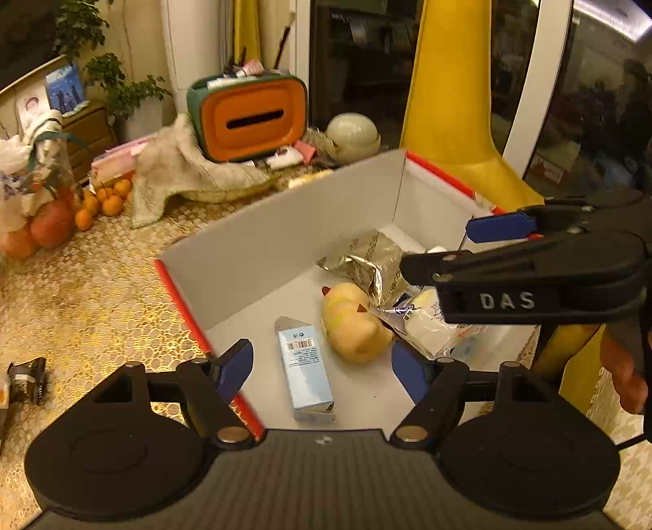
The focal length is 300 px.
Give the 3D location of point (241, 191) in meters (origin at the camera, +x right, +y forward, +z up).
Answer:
(-0.117, 0.416, 0.115)

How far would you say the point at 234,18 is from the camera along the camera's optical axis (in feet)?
3.308

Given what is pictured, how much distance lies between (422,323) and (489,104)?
48.2 cm

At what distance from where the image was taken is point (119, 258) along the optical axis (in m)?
0.348

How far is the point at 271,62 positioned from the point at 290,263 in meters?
1.469

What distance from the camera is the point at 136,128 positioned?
1243 mm

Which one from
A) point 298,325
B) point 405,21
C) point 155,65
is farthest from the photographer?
point 405,21

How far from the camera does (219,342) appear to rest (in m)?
0.274

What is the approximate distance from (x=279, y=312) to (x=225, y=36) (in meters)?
1.492

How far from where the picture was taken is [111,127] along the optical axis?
110.1cm

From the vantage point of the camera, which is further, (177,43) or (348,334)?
(177,43)

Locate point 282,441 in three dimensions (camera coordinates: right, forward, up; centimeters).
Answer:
(-0.9, 5.8, -3.6)

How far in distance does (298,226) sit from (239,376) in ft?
0.604

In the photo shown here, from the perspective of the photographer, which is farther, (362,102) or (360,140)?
(362,102)

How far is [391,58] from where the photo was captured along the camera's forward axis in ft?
6.046

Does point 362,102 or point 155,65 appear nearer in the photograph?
point 155,65

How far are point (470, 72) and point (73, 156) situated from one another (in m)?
1.597

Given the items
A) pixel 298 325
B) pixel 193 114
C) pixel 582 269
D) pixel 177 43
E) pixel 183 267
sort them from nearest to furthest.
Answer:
pixel 582 269, pixel 183 267, pixel 298 325, pixel 193 114, pixel 177 43

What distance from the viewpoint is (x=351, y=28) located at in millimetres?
1489

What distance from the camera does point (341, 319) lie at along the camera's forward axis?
0.246 metres

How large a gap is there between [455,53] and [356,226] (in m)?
0.372

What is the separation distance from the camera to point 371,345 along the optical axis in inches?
9.37

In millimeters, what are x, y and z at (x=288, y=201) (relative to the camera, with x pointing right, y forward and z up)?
(-29, 257, 60)
